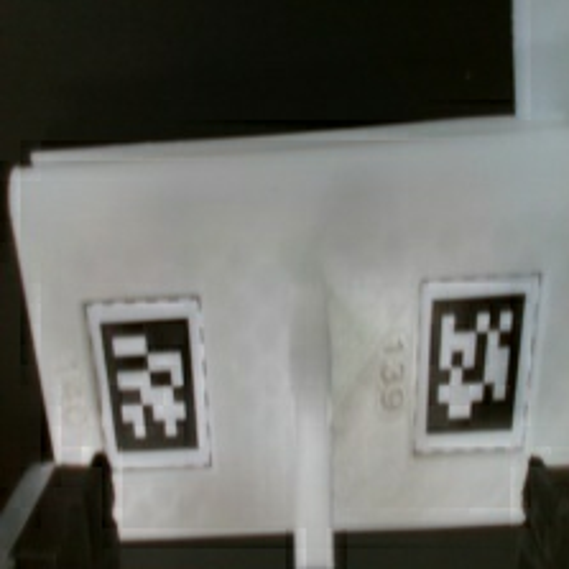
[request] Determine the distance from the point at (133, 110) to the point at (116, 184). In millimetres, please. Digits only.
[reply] 14
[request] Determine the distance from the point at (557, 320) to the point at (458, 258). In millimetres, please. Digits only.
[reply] 24
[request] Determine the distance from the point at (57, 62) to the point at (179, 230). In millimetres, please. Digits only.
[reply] 37
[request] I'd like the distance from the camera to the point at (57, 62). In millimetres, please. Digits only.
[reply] 93
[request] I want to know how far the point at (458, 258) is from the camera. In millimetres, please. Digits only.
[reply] 86
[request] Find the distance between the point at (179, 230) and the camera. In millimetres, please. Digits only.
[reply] 87
